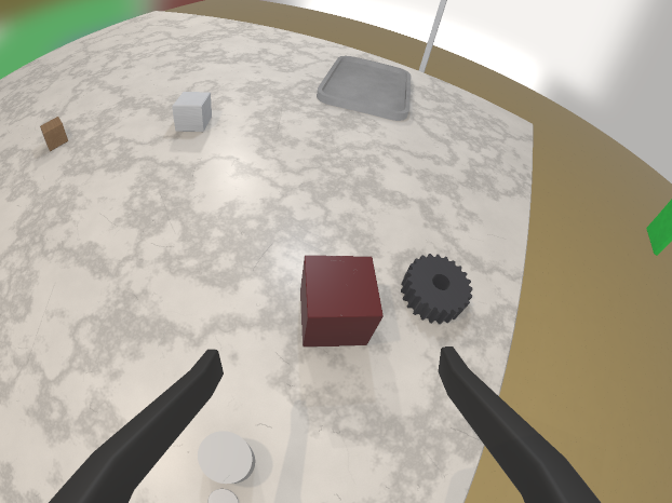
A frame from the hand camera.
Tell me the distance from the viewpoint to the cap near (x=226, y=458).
approximately 6.6 in
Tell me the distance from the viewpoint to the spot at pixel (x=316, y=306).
approximately 8.4 in
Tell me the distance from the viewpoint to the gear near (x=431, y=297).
approximately 10.6 in
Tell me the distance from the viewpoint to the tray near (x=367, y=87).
approximately 21.3 in
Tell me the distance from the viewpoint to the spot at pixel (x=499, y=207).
approximately 15.4 in
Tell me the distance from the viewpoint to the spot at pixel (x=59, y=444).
approximately 6.3 in
